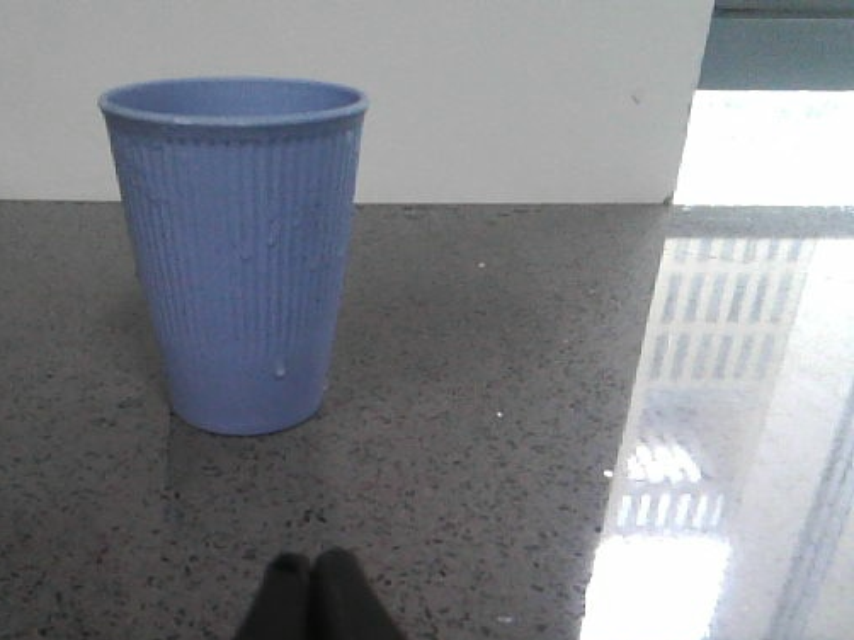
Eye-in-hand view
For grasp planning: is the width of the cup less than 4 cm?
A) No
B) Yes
A
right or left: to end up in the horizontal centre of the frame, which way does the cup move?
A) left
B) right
B
